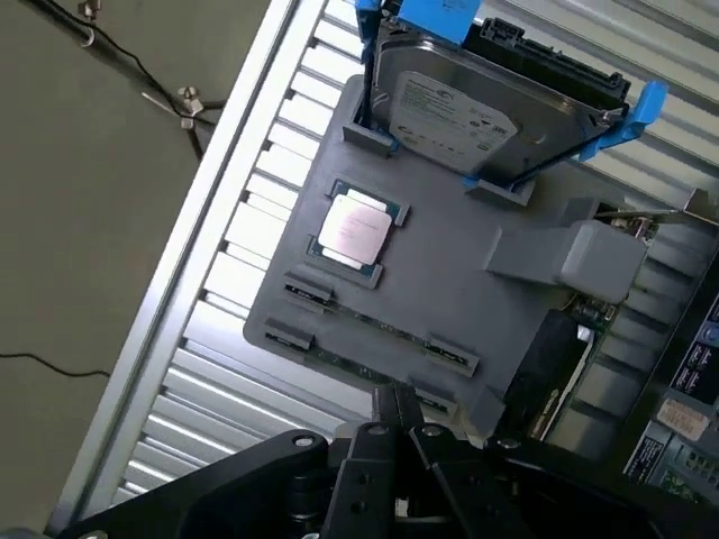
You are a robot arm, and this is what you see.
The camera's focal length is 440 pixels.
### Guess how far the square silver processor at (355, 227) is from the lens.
Roughly 30.2 centimetres

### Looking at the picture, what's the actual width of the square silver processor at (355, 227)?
Roughly 4.3 centimetres

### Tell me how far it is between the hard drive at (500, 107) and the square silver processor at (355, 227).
Roughly 13.6 centimetres

